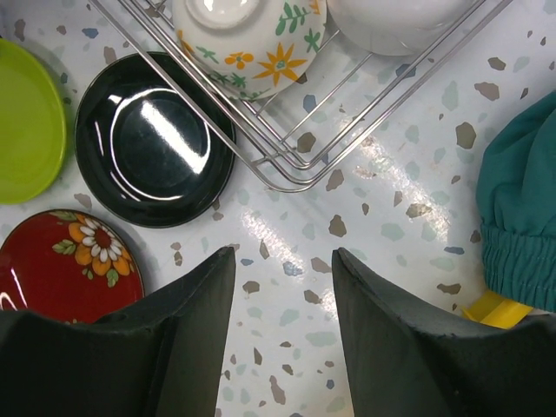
Closer to the gripper's fingertips: the white bowl near 254,45 or the red floral plate near 68,269?
=> The white bowl
Given the lime-green plate near 31,109 and the black plate near 153,162, which one is farther from the end-effector's fingertips?
=> The lime-green plate
